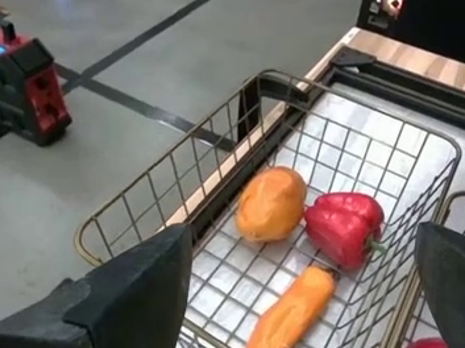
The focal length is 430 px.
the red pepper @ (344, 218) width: 7.1 centimeters
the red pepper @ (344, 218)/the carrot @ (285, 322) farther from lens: The red pepper
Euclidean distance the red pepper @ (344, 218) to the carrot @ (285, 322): 11.3 centimeters
